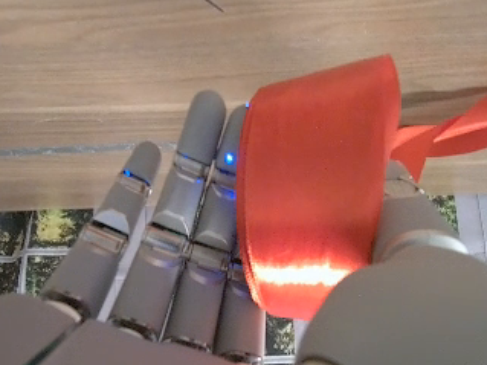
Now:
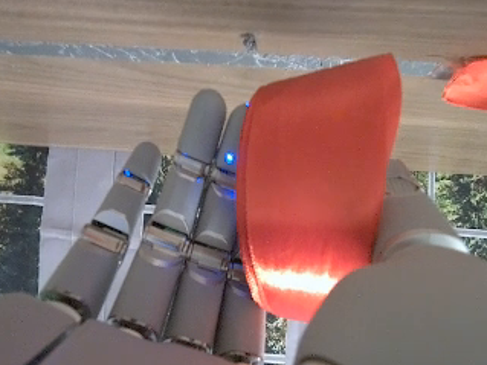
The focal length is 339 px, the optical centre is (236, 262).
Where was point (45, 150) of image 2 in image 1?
[90, 211]
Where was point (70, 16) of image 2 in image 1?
[141, 129]
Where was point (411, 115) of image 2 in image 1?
hidden
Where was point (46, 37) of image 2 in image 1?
[121, 141]
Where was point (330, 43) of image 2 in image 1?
hidden
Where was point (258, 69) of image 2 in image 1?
hidden
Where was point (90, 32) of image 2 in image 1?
[150, 136]
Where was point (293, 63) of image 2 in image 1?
hidden
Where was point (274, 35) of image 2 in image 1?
hidden
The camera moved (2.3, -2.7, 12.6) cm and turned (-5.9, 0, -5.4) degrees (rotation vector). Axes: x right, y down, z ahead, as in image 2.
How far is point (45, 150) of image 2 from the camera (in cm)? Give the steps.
Match in image 1: (90, 211)
Lens distortion: small, but non-square pixels can throw off triangulation
Depth by eye ≈ 53.1 cm
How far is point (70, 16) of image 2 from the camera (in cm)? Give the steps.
Match in image 1: (141, 129)
Lens distortion: small, but non-square pixels can throw off triangulation
Depth by eye ≈ 23.2 cm
